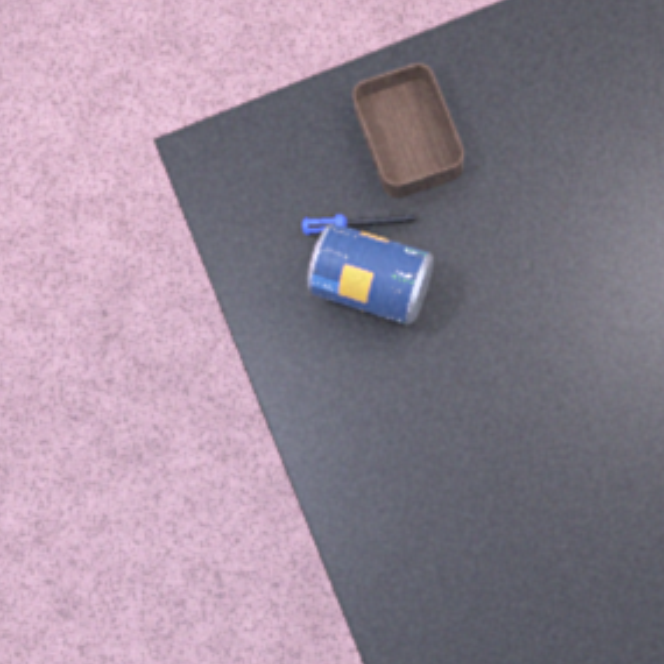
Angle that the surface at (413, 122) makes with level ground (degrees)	0°
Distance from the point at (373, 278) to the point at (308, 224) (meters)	0.119 metres
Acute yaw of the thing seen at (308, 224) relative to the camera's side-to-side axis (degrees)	3°
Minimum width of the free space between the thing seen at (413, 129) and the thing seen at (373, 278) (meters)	0.064 metres
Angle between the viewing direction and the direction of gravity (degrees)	18°
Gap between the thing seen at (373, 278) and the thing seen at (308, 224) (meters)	0.012 metres
